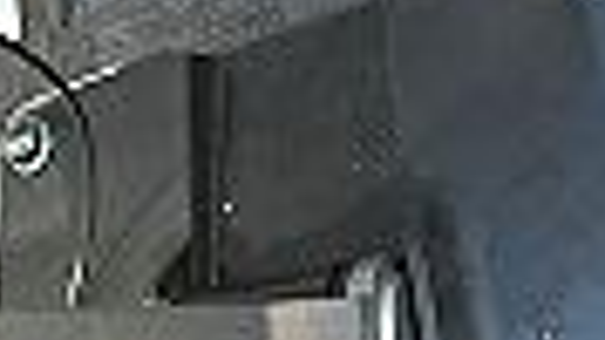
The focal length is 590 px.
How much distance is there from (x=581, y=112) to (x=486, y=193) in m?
0.084

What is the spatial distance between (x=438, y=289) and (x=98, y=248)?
12.17 inches

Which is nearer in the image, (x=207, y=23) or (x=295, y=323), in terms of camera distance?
(x=295, y=323)

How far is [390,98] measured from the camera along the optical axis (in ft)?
1.631

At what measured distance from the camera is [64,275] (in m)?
0.547

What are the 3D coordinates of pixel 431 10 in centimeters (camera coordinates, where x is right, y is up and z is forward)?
(10.1, 12.4, 46.9)

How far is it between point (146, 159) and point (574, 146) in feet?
1.176

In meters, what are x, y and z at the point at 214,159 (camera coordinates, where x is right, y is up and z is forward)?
(-0.078, 0.008, 0.547)

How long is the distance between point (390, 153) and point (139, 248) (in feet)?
0.750

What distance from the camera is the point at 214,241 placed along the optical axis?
512 millimetres

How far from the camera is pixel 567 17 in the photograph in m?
0.417

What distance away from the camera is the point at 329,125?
1.691 feet

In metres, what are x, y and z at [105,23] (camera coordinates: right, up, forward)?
(-0.298, 0.221, 0.967)

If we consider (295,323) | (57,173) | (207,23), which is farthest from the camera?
(207,23)

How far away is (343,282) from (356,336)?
1.60 inches

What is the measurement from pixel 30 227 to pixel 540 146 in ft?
1.514

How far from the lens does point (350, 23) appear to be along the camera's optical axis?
54.9 centimetres

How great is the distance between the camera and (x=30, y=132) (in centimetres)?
59.9

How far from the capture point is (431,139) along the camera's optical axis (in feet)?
1.423

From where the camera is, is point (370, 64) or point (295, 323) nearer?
point (295, 323)

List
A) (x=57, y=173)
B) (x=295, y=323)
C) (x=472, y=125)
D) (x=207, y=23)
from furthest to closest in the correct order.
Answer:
(x=207, y=23) > (x=57, y=173) > (x=472, y=125) > (x=295, y=323)

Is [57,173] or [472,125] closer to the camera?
[472,125]

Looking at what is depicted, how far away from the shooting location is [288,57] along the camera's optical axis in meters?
0.567
